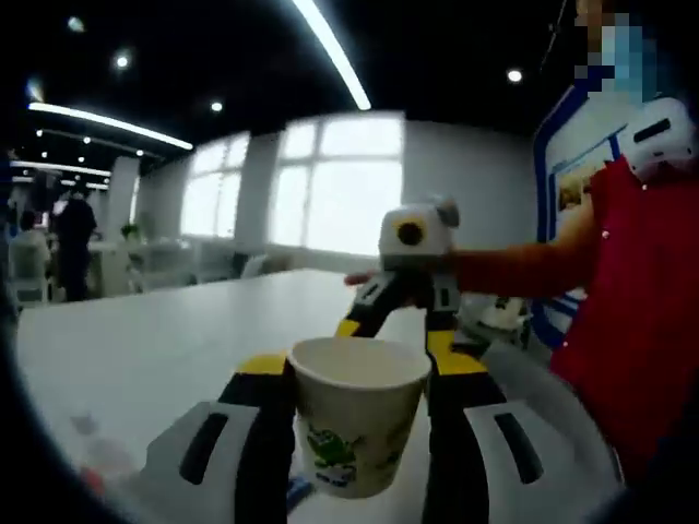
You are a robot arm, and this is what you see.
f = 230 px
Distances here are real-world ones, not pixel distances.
How far would I have to move to get from the spot at pixel (335, 293) to the spot at pixel (351, 396) in a straight line? Tell me briefly.
Best guess: 4.4 feet.
Give me the depth of the spot at pixel (335, 293). Tell me briefly.
Maybe 4.6 feet.
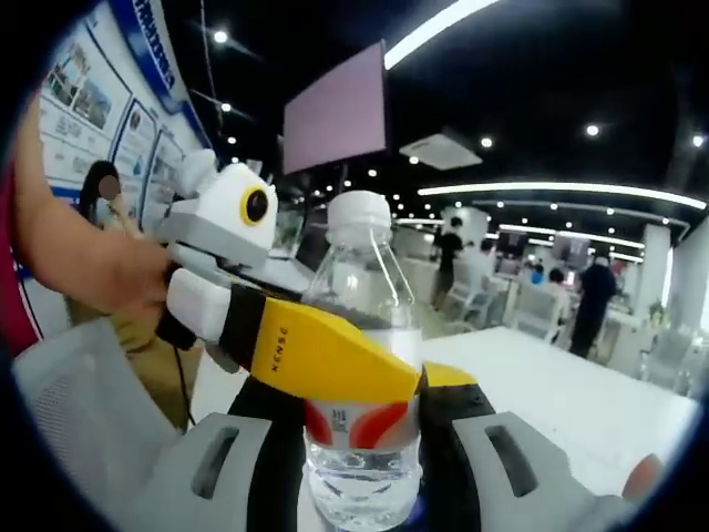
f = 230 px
How far would I have to move to get from the spot at pixel (389, 265) to the spot at pixel (197, 415) in a straight line? Tell me briefly.
Best guess: 1.2 feet.
Give me the depth of the spot at pixel (516, 155). Tell me briefly.
Maybe 9.6 feet.
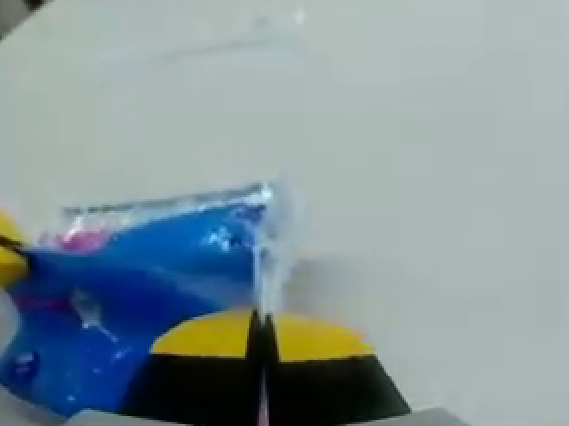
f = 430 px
How far would I have to move to get from the spot at pixel (435, 57) to the spot at pixel (181, 129) in a straight line? Tell me briefly.
Best guess: 0.6 feet.
Give me the depth of the spot at pixel (25, 121). Tell me briefly.
Maybe 1.3 feet.
